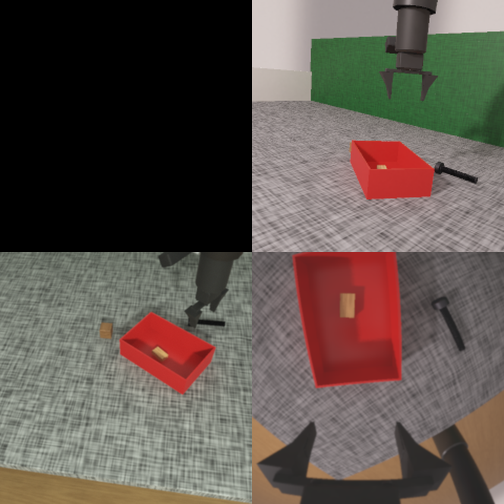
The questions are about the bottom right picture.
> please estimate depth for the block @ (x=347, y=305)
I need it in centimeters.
About 23.6 cm from the camera.
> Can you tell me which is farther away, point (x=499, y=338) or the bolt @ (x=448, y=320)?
point (x=499, y=338)
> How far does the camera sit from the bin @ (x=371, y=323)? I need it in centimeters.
That's 26.4 cm.
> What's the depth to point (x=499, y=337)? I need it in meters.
I'd estimate 0.295 m.
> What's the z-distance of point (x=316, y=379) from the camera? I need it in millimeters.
It's roughly 235 mm from the lens.
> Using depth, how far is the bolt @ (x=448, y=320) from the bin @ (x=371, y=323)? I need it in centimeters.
I get 13.0 cm.
